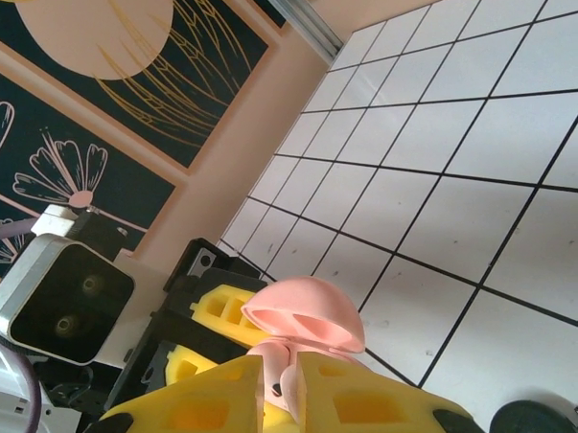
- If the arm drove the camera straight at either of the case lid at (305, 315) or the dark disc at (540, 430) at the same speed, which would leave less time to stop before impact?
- the case lid
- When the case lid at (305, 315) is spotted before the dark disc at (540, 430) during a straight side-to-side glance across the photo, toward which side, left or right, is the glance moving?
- right
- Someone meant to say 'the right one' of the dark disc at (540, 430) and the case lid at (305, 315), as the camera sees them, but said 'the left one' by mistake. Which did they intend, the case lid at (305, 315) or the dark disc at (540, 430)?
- the dark disc
